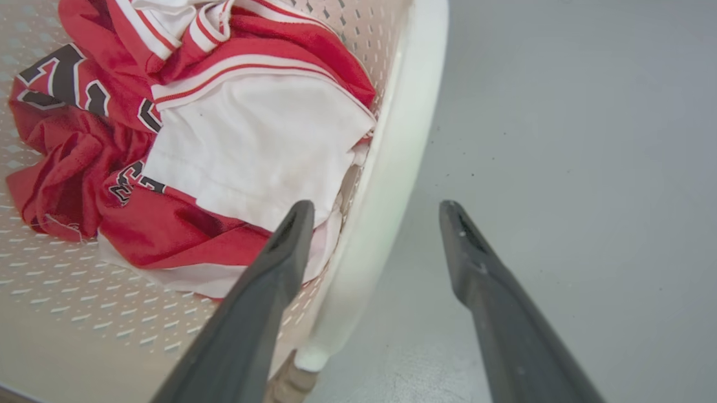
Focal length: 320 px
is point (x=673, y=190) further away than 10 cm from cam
Yep.
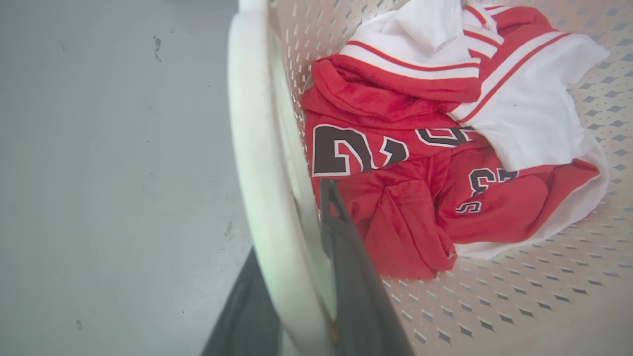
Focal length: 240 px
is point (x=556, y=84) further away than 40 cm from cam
Nope.
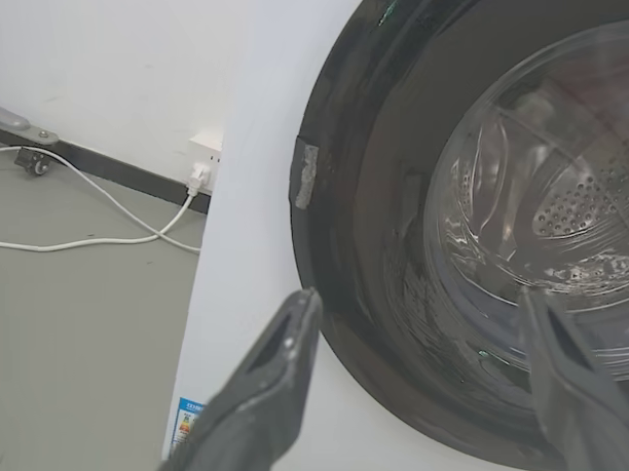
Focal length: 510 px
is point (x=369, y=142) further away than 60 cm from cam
Nope.
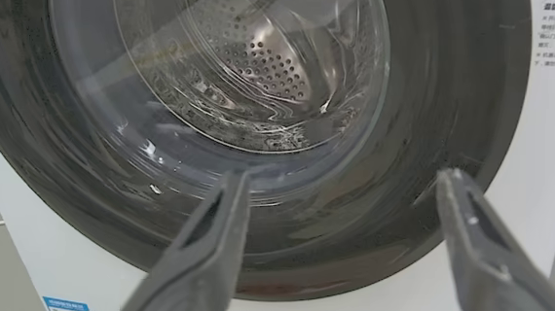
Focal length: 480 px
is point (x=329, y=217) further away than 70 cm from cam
Nope.
